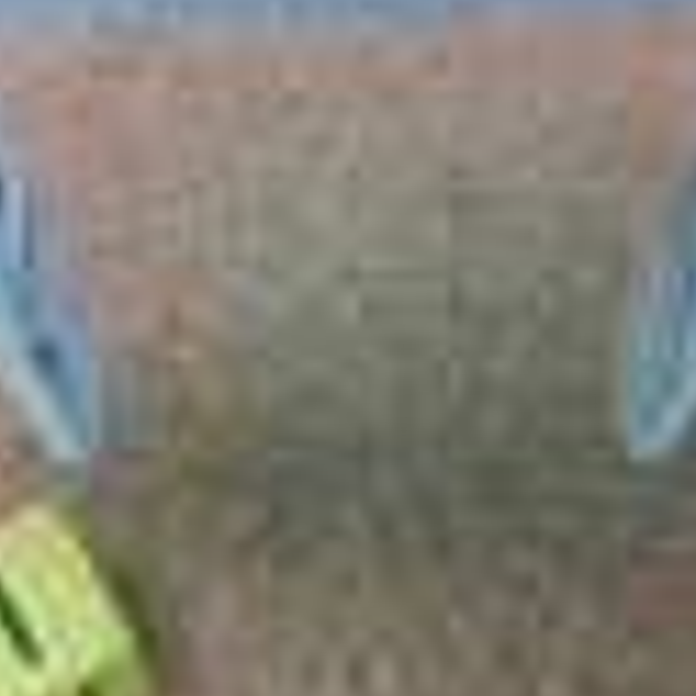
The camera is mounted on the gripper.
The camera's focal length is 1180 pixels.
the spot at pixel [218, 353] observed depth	27.4 cm.
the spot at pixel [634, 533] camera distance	25.0 cm.
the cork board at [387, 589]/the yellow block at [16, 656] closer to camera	The yellow block.
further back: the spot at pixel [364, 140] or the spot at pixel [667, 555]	The spot at pixel [364, 140].
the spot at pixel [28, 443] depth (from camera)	26.1 cm.
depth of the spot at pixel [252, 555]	24.6 cm.
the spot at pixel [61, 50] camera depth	32.8 cm.
